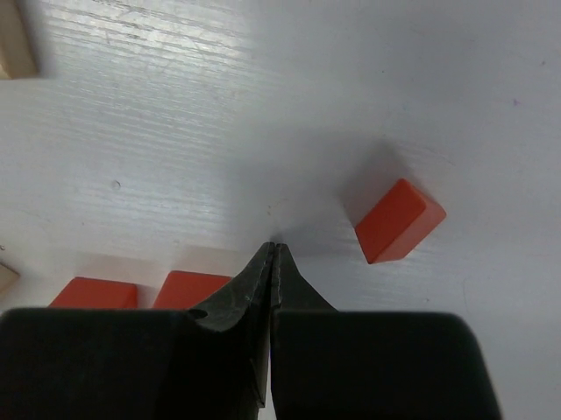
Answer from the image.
- Out of the spot at pixel [173, 113] and the spot at pixel [65, 396], which is closer in?
= spot at pixel [65, 396]
- Tell me the distance from the viewpoint to the spot at pixel [144, 150]. [millimetres] Leave out the unit.
= 133
- What distance is the spot at pixel [452, 38] from the camera at? [millimetres] Leave out the unit.
= 118
- Please tell me the depth of the spot at pixel [439, 167] as seen from the camera. [millimetres] Leave out the unit.
= 138
- checking depth order, the spot at pixel [90, 116] or the spot at pixel [215, 275] nearer the camera?
= spot at pixel [90, 116]
